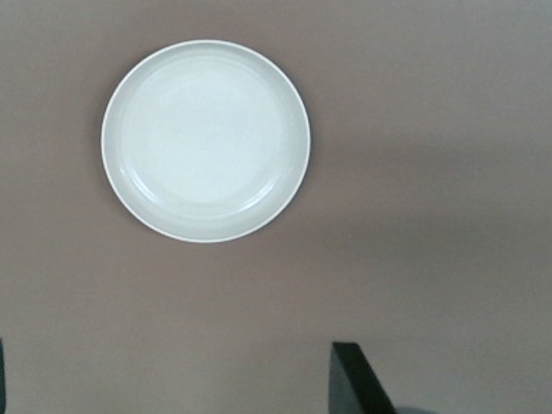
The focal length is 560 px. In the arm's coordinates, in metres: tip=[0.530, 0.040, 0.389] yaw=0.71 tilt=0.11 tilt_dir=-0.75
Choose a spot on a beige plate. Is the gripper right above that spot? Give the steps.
Beige plate: pixel (205, 141)
Spot straight below the gripper: (188, 126)
Gap right in the picture ≈ 0.016 m
Gap up in the picture ≈ -0.015 m
Picture right, in the arm's axes = (cos(yaw), sin(yaw)) = (cos(0.71), sin(0.71)) = (0.758, 0.652)
Picture up, in the arm's axes = (-sin(yaw), cos(yaw)) = (-0.652, 0.758)
Move = gap right · picture right + gap up · picture up = 0.016 · (0.758, 0.652) + (-0.015) · (-0.652, 0.758) = (0.022, -0.001) m
Target = tip + move = (0.530, 0.040) + (0.022, -0.001) = (0.552, 0.039) m
Distance to move = √(0.022² + (-0.001)²) = 0.022 m
Lined up (within 0.02 m)? 0.022 ≥ 0.02, so no
